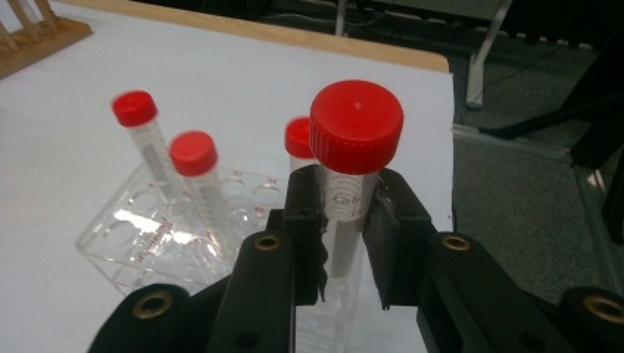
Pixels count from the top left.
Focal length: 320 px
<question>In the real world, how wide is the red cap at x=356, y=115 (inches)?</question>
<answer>around 0.7 inches</answer>
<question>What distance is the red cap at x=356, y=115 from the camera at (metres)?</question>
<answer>around 0.063 metres</answer>
